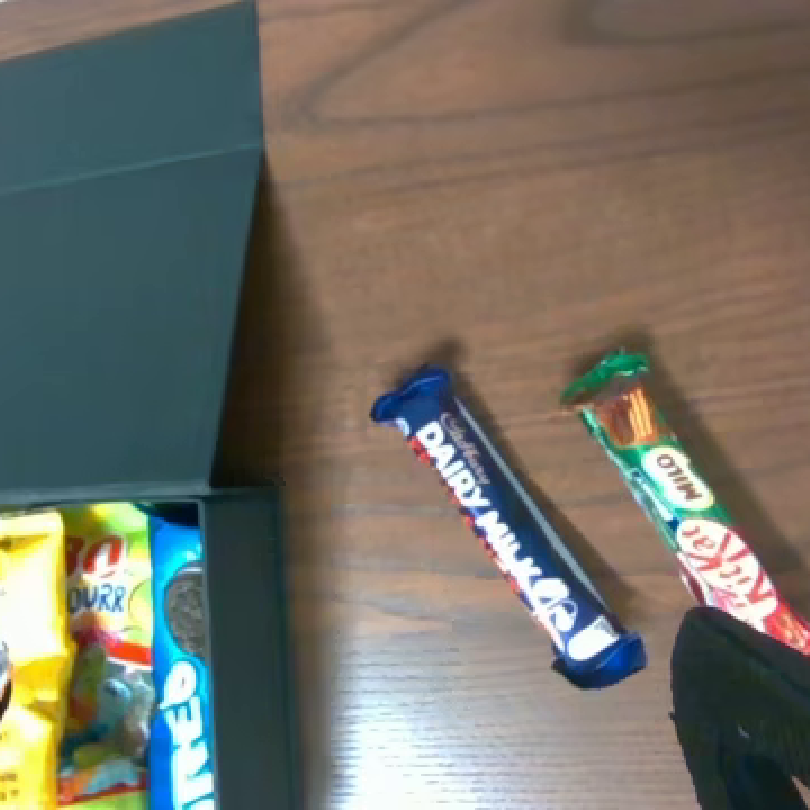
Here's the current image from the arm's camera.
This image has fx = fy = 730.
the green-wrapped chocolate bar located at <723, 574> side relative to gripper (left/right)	right
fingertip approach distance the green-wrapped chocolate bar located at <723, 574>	14.3 cm
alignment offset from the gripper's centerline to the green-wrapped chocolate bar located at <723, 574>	14.4 cm to the right, 9.6 cm down
